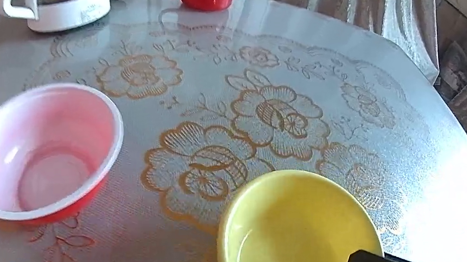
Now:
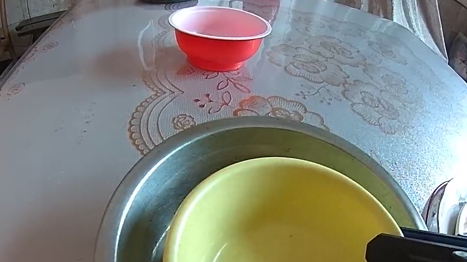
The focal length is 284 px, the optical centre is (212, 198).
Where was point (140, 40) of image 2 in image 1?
out of view
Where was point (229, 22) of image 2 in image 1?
[77, 114]
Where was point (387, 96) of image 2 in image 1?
hidden
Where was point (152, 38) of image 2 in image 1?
out of view
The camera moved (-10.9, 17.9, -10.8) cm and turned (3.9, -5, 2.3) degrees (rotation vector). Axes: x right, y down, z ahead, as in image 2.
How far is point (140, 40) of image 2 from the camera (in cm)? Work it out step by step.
Same point in image 1: out of view, so can't triangulate
Depth by eye ≈ 34.2 cm
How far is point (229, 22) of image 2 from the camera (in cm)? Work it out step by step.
Same point in image 1: (77, 114)
Lens distortion: too large to triangulate
Depth by eye ≈ 31.1 cm
